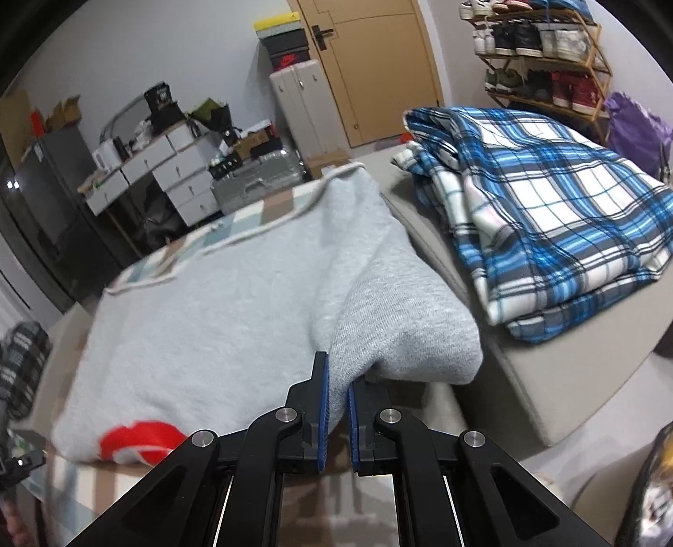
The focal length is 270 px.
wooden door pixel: (365,62)
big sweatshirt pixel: (224,319)
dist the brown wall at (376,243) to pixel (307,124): not in the image
